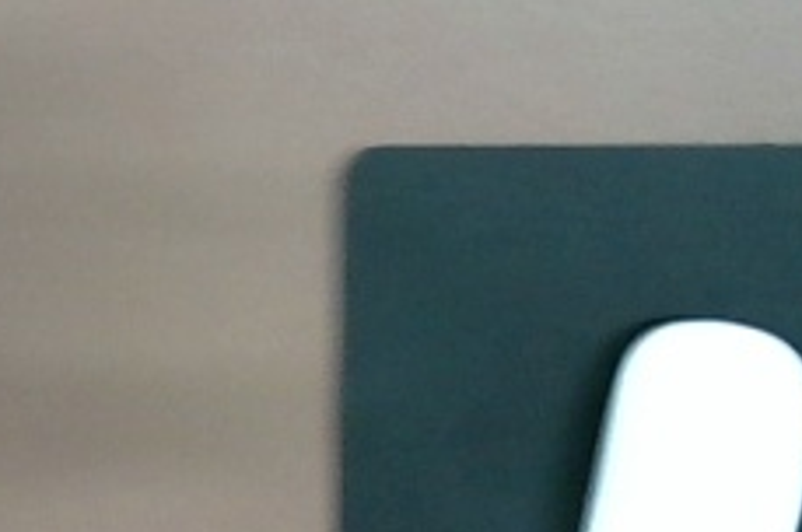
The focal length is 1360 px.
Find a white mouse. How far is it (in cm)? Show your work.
Location: (709, 411)
Opposite edges: (594, 484), (796, 525)
Span in pixels = sqrt((796 - 594)**2 + (525 - 484)**2) = 206 px
True span ~ 5.9 cm
Distance from the camera = focal length * true span / span in pixels = 1360 * 5.9 / 206 = 39.0 cm
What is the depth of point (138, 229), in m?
0.378
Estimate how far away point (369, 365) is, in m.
0.390
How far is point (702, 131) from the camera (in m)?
0.376
